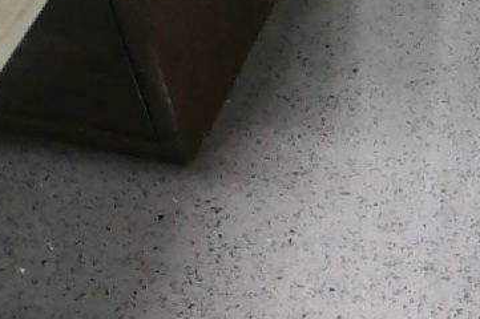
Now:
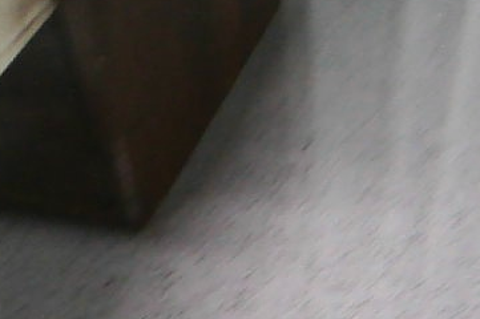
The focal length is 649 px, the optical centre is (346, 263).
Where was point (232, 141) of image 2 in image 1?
[278, 66]
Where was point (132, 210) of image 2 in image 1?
[181, 143]
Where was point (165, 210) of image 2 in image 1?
[213, 142]
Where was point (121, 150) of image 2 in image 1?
[170, 82]
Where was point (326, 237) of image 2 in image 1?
[378, 171]
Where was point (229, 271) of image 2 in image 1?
[281, 207]
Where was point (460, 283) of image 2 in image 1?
out of view
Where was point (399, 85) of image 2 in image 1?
[454, 1]
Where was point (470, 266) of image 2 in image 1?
out of view
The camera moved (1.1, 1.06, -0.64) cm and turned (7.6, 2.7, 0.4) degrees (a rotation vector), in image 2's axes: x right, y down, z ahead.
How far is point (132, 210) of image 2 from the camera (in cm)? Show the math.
Same point in image 1: (181, 143)
Lens distortion: small
Without the rotation = (181, 143) rotated by (-7.6, -2.7, -0.4) degrees = (150, 231)
Disparity in y = 231 - 210 = 21 px
Pixels from centre = 231 - 263 = -32 px
Depth = (focal length * move down - pixels from centre * move ahead) / disparity = (649 * 1.06 - (-32) * (-0.64)) / 21 = (687.94 - 20.48) / 21 = 667.46 / 21 = 31.8 cm
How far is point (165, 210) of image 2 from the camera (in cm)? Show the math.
Same point in image 1: (213, 142)
Lens distortion: small
Without the rotation = (213, 142) rotated by (-7.6, -2.7, -0.4) degrees = (183, 230)
Disparity in y = 230 - 210 = 20 px
Pixels from centre = 230 - 263 = -33 px
Depth = (focal length * move down - pixels from centre * move ahead) / disparity = (649 * 1.06 - (-33) * (-0.64)) / 20 = (687.94 - 21.12) / 20 = 666.82 / 20 = 33.3 cm
